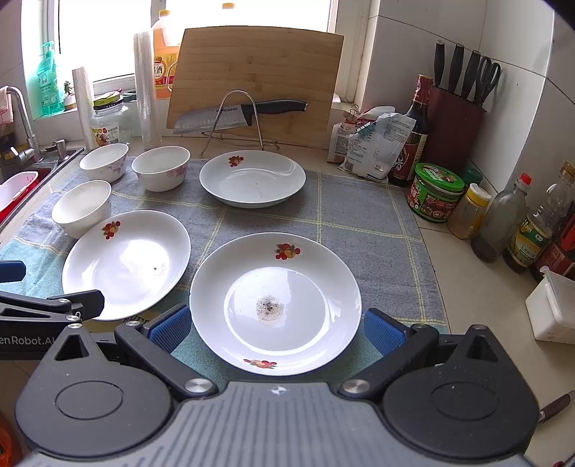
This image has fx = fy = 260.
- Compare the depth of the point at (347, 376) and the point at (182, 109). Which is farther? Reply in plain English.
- The point at (182, 109) lies farther out.
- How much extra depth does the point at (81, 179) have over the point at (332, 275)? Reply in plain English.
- 15.6 cm more distance.
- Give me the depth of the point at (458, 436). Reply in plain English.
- I'd estimate 3.2 cm.
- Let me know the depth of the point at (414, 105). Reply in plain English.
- The depth is 42.0 cm.
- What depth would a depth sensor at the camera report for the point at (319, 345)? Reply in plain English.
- 25.8 cm.
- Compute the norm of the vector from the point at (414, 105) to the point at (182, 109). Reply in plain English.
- The distance is about 48.9 cm.
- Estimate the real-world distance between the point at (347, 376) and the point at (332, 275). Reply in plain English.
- approx 12.0 cm
